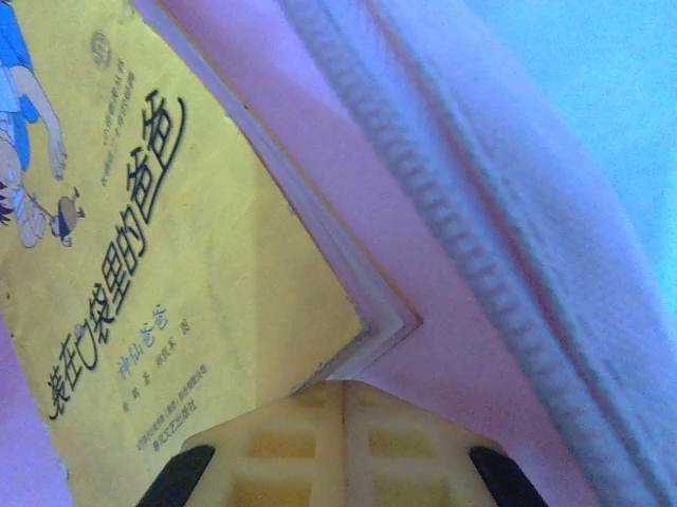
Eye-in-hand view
Operator: distance from camera to point <150, 108>? Don't use digits.
Robot: eleven centimetres
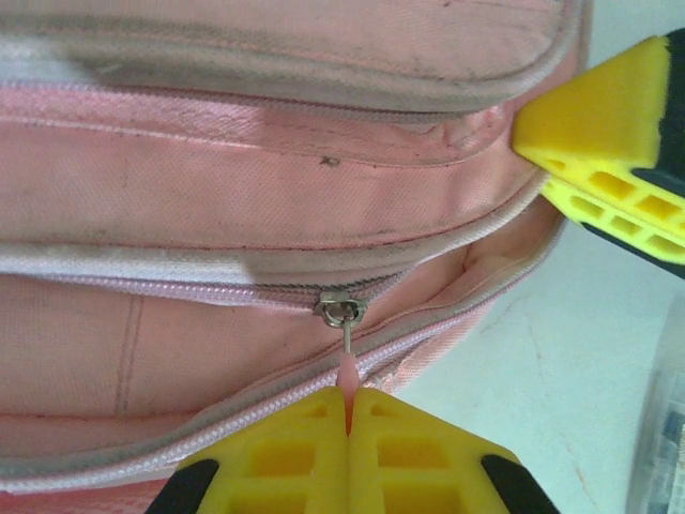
Operator: distance from camera to point <598, 323>? Don't use digits.
Robot: twenty-six centimetres
